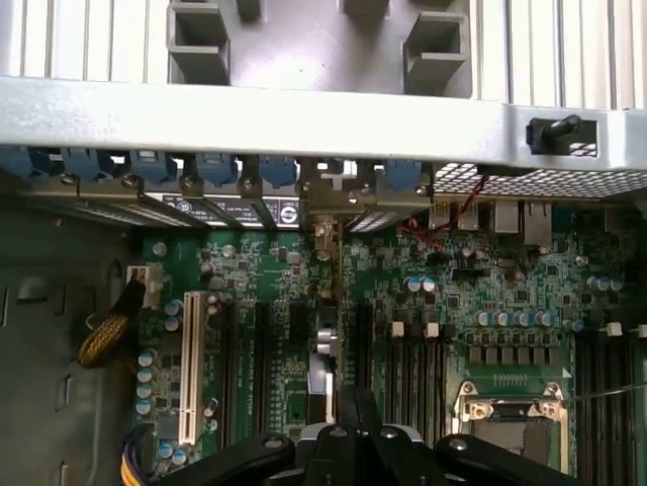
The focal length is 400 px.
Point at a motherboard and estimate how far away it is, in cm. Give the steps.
Position in the image: (461, 326)
Opposite edges: (139, 341), (599, 340)
Size in pixels = √((599 - 139)² + (341 - 340)²) = 460 px
Actual size ≈ 28.7 cm
Distance from the camera = focal length · actual size / size in pixels = 400 · 28.7 / 460 = 25.0 cm
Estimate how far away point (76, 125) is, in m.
0.09
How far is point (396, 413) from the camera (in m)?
0.24
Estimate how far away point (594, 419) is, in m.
0.25
